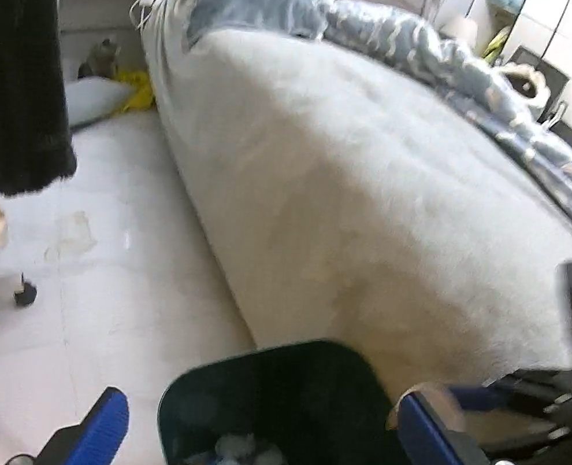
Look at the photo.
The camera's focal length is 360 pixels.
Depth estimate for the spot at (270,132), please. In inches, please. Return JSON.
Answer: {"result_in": 20.1}
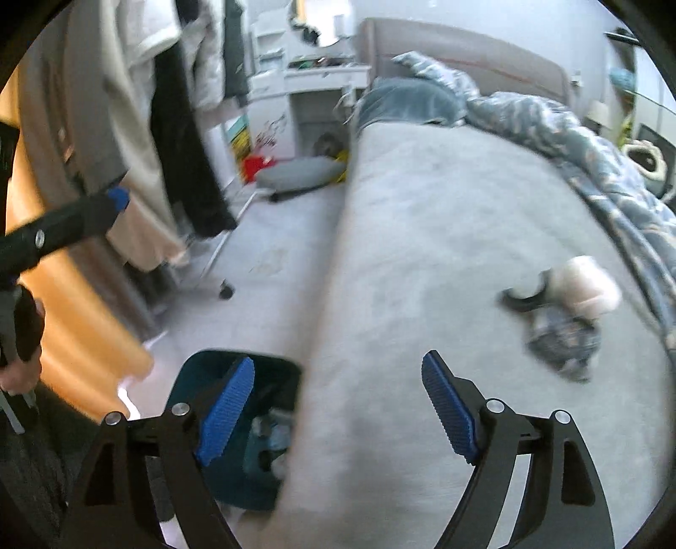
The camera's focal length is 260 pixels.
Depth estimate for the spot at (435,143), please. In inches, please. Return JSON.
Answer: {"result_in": 21.6}
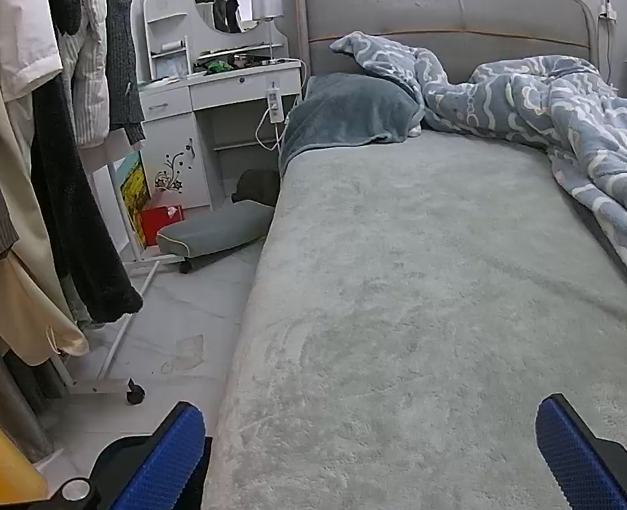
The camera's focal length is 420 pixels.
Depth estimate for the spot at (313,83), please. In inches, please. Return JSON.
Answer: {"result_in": 60.7}
